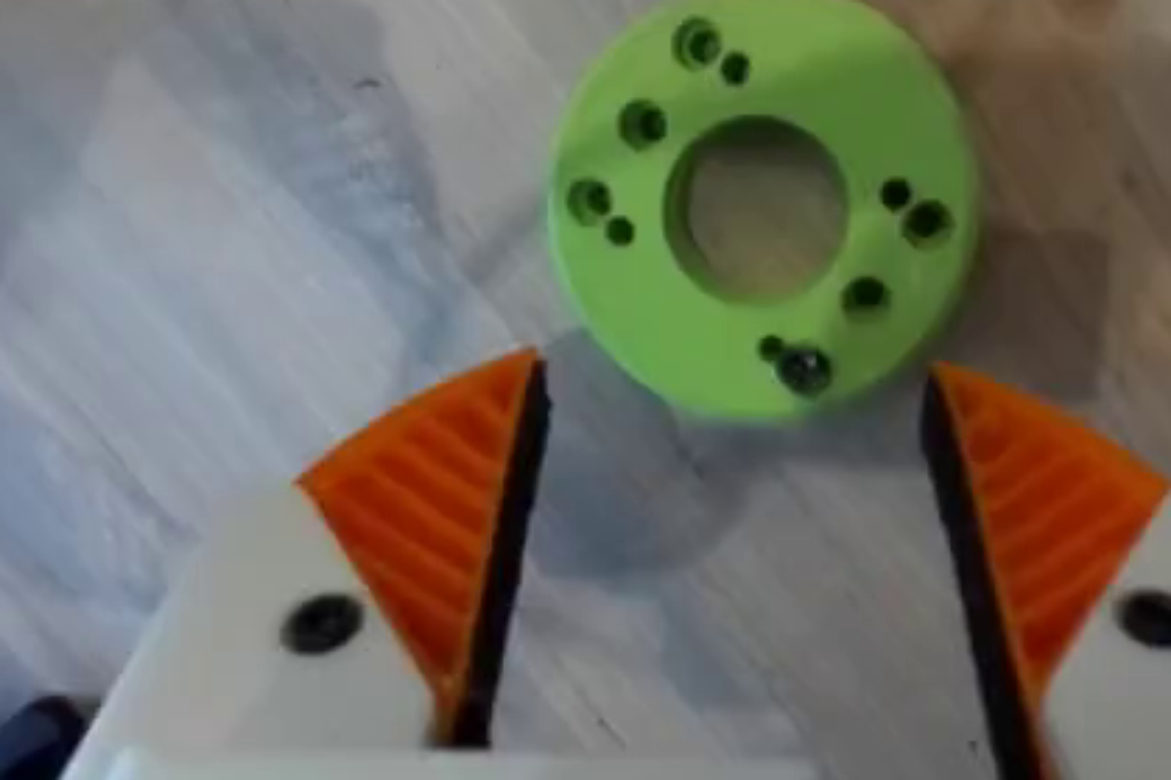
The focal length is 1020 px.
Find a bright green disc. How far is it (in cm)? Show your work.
Position in the image: (887, 127)
Opposite edges: (549, 201), (973, 201)
Size in pixels = 973 - 549 = 424 px
Actual size ~ 8.5 cm
Distance = focal length * actual size / size in pixels = 1020 * 8.5 / 424 = 20.4 cm
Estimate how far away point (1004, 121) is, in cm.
21.1
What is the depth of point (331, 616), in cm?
15.0
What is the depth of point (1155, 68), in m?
0.204
